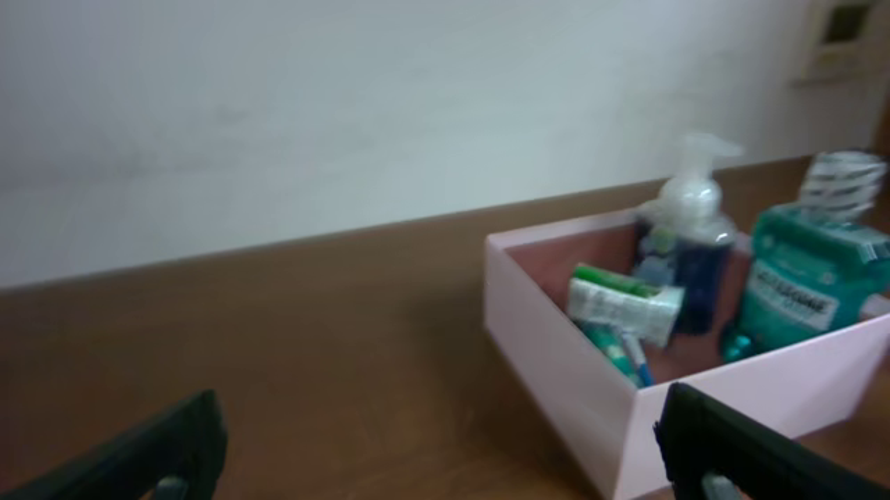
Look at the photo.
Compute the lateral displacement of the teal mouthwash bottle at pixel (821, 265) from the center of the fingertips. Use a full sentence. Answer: The off-center distance of the teal mouthwash bottle at pixel (821, 265) from the gripper centerline is 22.5 cm right.
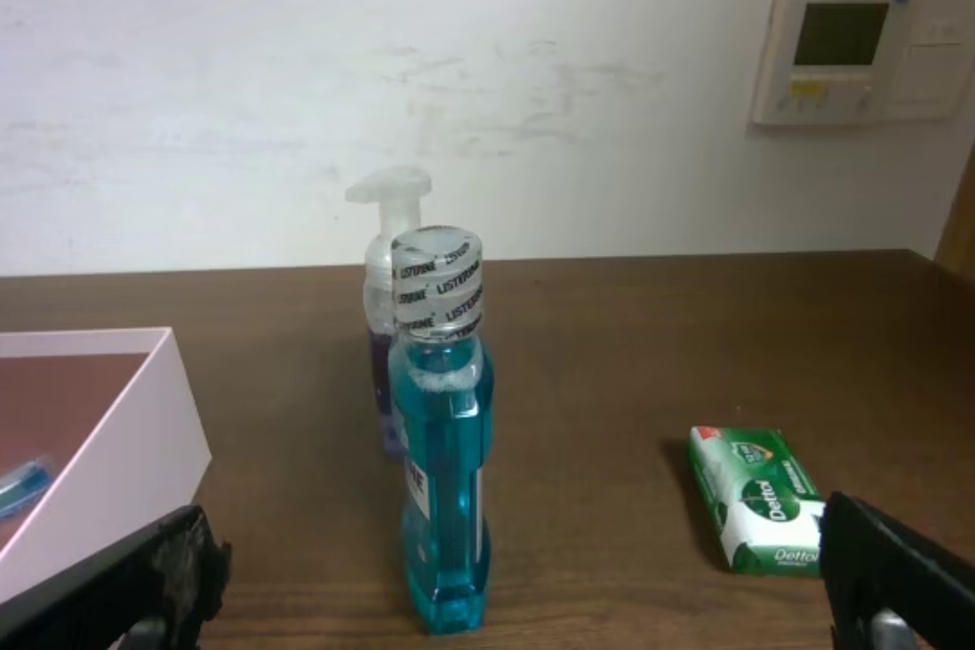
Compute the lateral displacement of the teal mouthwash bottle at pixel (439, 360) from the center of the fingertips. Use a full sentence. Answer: The off-center distance of the teal mouthwash bottle at pixel (439, 360) from the gripper centerline is 1.9 cm left.
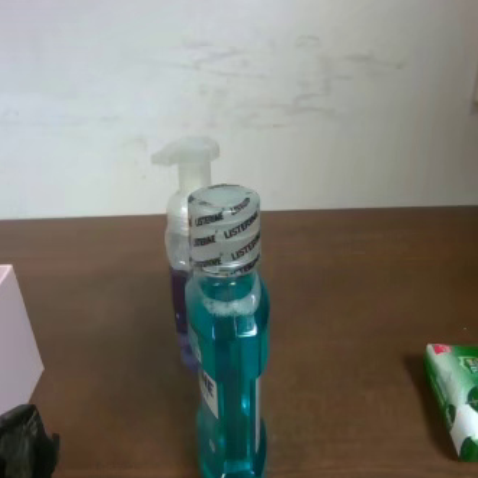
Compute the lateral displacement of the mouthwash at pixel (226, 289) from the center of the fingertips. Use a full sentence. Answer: The off-center distance of the mouthwash at pixel (226, 289) from the gripper centerline is 1.9 cm left.
